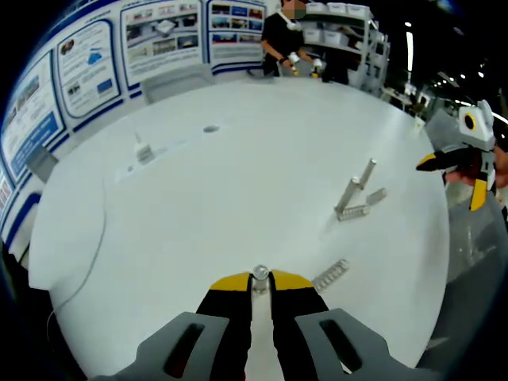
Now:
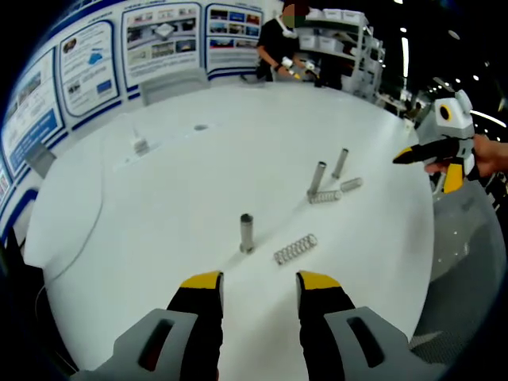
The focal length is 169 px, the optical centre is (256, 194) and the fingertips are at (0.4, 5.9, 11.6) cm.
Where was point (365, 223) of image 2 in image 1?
[391, 240]
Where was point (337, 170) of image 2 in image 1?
[362, 181]
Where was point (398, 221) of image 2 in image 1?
[417, 233]
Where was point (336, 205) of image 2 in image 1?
[364, 221]
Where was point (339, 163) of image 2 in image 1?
[365, 175]
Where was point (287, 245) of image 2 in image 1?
[320, 274]
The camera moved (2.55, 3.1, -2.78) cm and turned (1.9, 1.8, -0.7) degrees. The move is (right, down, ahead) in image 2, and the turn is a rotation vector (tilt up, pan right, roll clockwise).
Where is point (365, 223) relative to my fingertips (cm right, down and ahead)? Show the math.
In image 1: (391, 240)
Lens distortion: too large to triangulate
Depth by eye ~ 21.2 cm
Right of the camera ~ 16.3 cm
Down from the camera ~ 4.3 cm
Offset = (right, down, depth) - fingertips = (16.3, 4.3, 21.2) - (0.4, 5.9, 11.6) = (15.9, -1.6, 9.6) cm
Between the fingers? no
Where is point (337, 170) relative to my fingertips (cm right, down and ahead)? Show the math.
In image 1: (362, 181)
Lens distortion: too large to triangulate
Depth by eye ~ 27.2 cm
Right of the camera ~ 14.3 cm
Down from the camera ~ -4.3 cm
Offset = (right, down, depth) - fingertips = (14.3, -4.3, 27.2) - (0.4, 5.9, 11.6) = (13.9, -10.2, 15.6) cm
Between the fingers? no
